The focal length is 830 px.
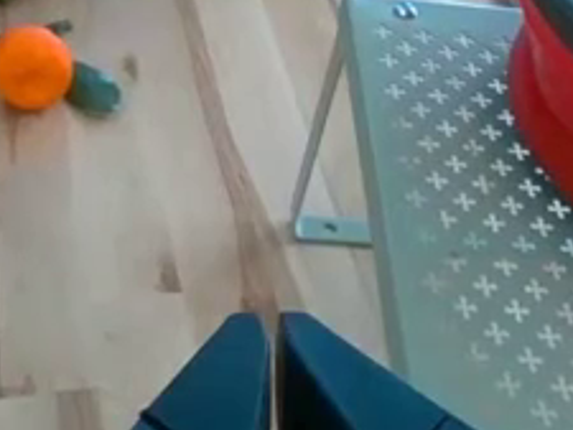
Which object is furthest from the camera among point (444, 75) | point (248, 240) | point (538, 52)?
point (248, 240)

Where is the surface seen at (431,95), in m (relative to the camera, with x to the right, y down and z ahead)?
(0.050, -0.042, 0.298)

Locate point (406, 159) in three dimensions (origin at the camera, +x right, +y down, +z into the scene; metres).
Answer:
(0.038, -0.018, 0.276)

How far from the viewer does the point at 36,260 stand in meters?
0.38

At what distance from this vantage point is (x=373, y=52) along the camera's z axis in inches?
12.12

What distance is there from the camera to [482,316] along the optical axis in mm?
242

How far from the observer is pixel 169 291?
1.263 ft

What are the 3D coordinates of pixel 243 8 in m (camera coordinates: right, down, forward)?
(-0.029, -0.129, 0.522)

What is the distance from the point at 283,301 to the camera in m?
0.39

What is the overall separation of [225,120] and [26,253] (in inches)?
5.37

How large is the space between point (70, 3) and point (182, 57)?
0.261 ft

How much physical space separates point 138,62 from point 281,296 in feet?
0.56

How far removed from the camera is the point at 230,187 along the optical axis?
0.43 metres

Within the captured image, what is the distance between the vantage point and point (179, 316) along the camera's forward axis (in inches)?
14.85

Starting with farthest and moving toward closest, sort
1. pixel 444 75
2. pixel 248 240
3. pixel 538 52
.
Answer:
1. pixel 248 240
2. pixel 444 75
3. pixel 538 52

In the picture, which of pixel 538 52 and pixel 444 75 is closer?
pixel 538 52

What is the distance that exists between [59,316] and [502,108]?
0.21 meters

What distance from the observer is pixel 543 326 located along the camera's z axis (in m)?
0.24

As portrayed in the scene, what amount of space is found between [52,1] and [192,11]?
8.6 centimetres

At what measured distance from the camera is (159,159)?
0.43 meters

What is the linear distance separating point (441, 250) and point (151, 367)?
0.16 m
